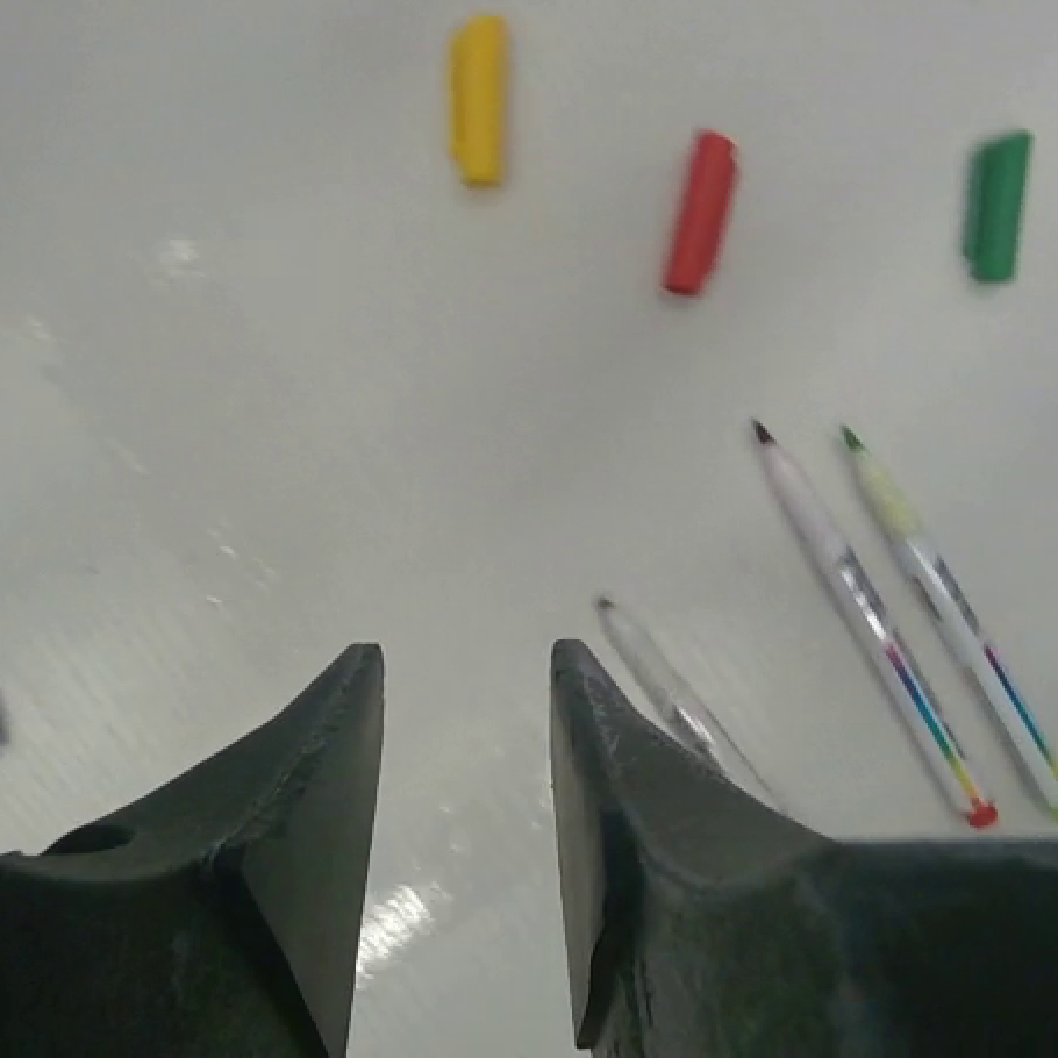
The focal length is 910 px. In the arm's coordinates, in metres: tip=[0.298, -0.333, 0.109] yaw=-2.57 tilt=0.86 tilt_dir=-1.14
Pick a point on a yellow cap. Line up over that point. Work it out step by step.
Yellow cap: pixel (482, 45)
Spot straight below the gripper: (426, 608)
Offset right in the picture: about 0.012 m
Offset up in the picture: about 0.143 m
Picture right, in the arm's axes = (cos(yaw), sin(yaw)) = (cos(-2.57), sin(-2.57)) = (-0.841, -0.541)
Picture up, in the arm's axes = (-sin(yaw), cos(yaw)) = (0.541, -0.841)
Move = offset right * picture right + offset up * picture up = 0.012 * (-0.841, -0.541) + 0.143 * (0.541, -0.841) = (0.067, -0.127) m
Goal = tip + move = (0.298, -0.333) + (0.067, -0.127) = (0.365, -0.460) m
Distance to move = sqrt(0.067^2 + (-0.127)^2) = 0.144 m
Already lined up (within 0.02 m)? 0.144 >= 0.02, so no
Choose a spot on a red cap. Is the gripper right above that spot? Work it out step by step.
Red cap: pixel (715, 161)
Spot straight below the gripper: (426, 608)
Offset right in the picture: about 0.075 m
Offset up in the picture: about 0.118 m
Picture right, in the arm's axes = (cos(yaw), sin(yaw)) = (cos(-2.57), sin(-2.57)) = (-0.841, -0.541)
Picture up, in the arm's axes = (-sin(yaw), cos(yaw)) = (0.541, -0.841)
Move = offset right * picture right + offset up * picture up = 0.075 * (-0.841, -0.541) + 0.118 * (0.541, -0.841) = (0.001, -0.140) m
Goal = tip + move = (0.298, -0.333) + (0.001, -0.140) = (0.299, -0.473) m
Distance to move = sqrt(0.001^2 + (-0.140)^2) = 0.140 m
Lined up (within 0.02 m)? 0.140 >= 0.02, so no
